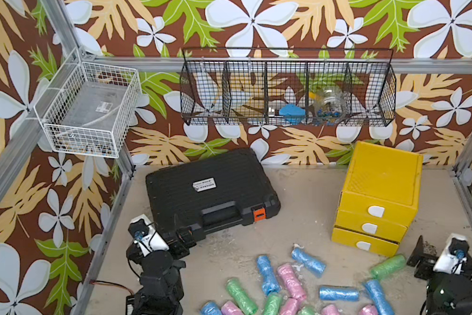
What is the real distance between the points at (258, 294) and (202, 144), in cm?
56.3
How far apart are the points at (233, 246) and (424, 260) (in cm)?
52.8
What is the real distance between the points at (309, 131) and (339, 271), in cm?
47.0
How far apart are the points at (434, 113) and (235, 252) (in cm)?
76.3
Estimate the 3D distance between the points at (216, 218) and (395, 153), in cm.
54.7
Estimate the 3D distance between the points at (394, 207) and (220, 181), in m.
0.53
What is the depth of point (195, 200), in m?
1.05
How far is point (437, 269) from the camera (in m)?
0.77
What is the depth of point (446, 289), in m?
0.66
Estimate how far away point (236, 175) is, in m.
1.12
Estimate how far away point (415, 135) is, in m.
1.18
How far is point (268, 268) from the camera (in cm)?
95.3
